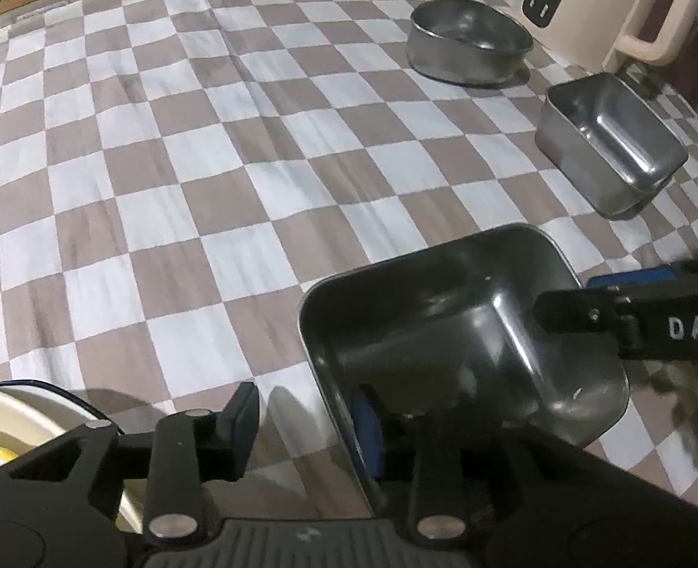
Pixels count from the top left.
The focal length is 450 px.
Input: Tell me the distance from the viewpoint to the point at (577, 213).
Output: 291 millimeters
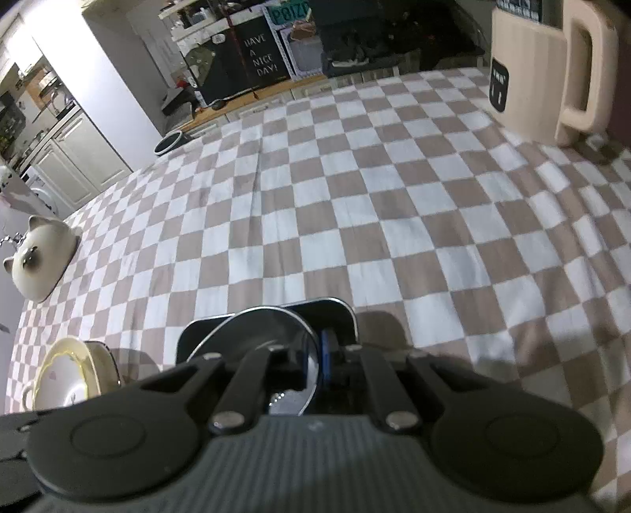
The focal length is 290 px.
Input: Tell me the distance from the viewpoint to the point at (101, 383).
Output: 188 millimeters
